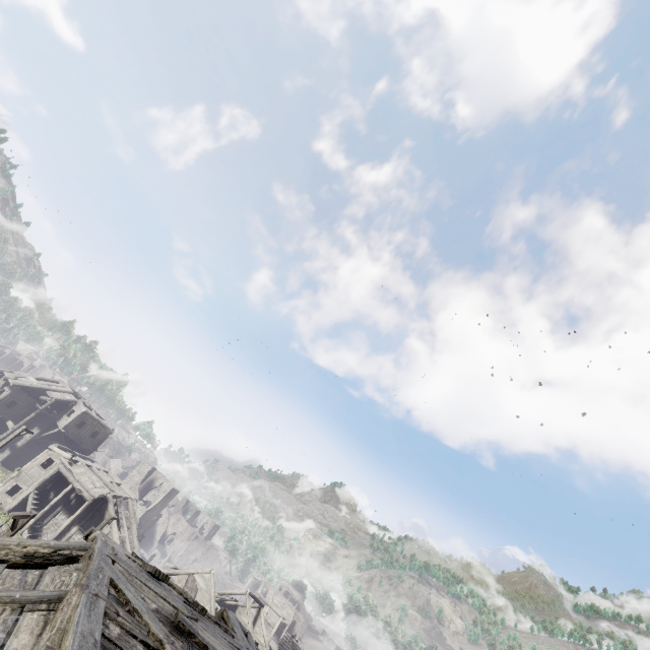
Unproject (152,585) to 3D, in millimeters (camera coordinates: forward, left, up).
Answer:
(7039, 3729, -5642)

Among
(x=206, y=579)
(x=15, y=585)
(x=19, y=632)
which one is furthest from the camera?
(x=206, y=579)

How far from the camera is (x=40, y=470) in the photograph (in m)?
29.7

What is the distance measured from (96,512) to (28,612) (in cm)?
3387

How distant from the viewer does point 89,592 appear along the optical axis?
5.09 m

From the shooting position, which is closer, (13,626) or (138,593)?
(13,626)

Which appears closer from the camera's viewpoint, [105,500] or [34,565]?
[34,565]

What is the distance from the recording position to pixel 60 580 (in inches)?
219

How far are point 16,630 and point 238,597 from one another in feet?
235

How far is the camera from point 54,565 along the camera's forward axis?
6.70 meters

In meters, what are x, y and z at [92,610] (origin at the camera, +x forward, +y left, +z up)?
(4.77, 3.40, -4.19)

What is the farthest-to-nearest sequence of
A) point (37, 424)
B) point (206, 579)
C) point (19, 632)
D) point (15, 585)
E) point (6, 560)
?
point (37, 424) > point (206, 579) > point (6, 560) > point (15, 585) > point (19, 632)

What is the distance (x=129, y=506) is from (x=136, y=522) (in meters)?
2.70

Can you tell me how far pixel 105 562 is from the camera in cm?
634

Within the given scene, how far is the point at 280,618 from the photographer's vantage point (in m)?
47.3

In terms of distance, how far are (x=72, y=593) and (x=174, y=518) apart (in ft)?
302

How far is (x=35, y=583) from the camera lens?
212 inches

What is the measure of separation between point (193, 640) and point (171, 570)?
35152mm

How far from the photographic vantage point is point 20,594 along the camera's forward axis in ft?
15.8

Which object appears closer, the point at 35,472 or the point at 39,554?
the point at 39,554

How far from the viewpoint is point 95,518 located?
30.3m

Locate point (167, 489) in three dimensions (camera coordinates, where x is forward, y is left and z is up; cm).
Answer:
(5353, 2601, -2702)

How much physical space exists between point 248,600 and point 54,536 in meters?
22.1
